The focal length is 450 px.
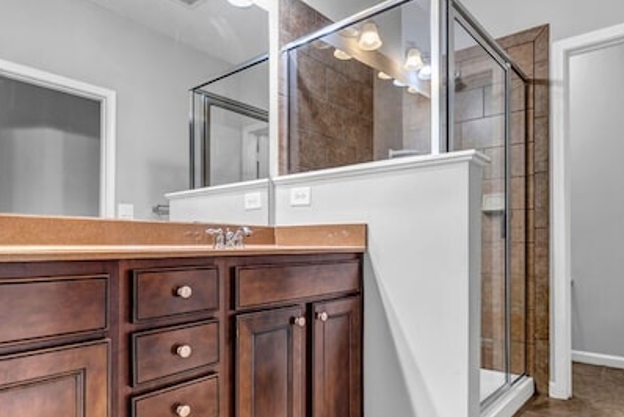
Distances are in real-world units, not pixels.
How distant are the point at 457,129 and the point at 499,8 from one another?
1.40 meters

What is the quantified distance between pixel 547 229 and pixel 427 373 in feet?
4.70

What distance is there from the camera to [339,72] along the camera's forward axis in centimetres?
243

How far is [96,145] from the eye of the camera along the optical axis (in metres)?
1.57

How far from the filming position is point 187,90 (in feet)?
6.19

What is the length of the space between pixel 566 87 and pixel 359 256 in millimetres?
1743

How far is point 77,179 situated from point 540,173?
7.71 ft

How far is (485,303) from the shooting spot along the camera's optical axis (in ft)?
6.40

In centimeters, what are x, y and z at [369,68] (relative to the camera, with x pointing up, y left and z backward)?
(73, -31, -243)

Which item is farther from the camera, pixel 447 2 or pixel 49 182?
pixel 447 2

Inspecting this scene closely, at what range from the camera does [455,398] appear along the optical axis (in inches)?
59.4

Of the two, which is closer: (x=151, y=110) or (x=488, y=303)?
(x=151, y=110)

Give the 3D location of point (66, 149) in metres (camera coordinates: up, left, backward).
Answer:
(0.18, 0.79, -1.49)

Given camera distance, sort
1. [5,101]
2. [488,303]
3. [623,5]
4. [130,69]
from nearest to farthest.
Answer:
[5,101], [130,69], [488,303], [623,5]

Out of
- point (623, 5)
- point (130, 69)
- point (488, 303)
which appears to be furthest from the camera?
point (623, 5)

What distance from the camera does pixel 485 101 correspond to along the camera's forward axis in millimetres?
2479

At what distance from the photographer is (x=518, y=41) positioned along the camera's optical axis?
275 centimetres

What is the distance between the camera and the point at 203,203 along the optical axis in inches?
75.6

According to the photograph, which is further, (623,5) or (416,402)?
(623,5)

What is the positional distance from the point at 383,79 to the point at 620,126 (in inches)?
78.7

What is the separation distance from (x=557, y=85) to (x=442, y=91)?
115 cm

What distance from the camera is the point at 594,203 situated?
3288 millimetres

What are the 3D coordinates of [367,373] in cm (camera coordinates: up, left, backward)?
(-67, -22, -175)
